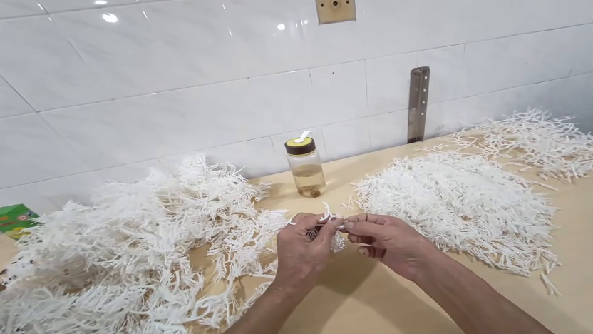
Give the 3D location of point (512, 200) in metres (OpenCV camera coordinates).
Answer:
(0.389, 0.079, 0.403)

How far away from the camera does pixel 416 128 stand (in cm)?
70.2

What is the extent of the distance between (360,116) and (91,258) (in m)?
0.685

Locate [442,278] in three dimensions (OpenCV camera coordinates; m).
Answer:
(0.164, 0.166, 0.264)

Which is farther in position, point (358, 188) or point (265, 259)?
point (358, 188)

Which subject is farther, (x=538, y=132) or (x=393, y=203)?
(x=538, y=132)

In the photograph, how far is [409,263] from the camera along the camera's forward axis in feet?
0.930

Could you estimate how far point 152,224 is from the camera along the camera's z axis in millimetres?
426

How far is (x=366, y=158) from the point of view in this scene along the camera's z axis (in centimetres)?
68.5

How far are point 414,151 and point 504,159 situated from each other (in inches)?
8.21

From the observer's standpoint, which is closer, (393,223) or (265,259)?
(393,223)

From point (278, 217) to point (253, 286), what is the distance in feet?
0.471

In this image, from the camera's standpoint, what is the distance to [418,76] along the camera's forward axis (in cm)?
58.0

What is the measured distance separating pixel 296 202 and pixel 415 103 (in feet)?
1.691

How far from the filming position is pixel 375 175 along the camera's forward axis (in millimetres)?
567

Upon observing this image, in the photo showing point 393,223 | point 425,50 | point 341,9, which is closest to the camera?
point 393,223

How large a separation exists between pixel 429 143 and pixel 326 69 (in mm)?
440

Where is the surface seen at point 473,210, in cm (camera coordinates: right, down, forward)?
(32.6, 10.5, 41.7)

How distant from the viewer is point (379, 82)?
586 millimetres

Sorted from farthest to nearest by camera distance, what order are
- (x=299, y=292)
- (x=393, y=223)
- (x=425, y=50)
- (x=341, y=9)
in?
(x=425, y=50) → (x=341, y=9) → (x=393, y=223) → (x=299, y=292)

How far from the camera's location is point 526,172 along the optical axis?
0.509 m

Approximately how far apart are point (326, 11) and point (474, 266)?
0.682 metres

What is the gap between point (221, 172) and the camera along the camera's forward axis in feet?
1.950
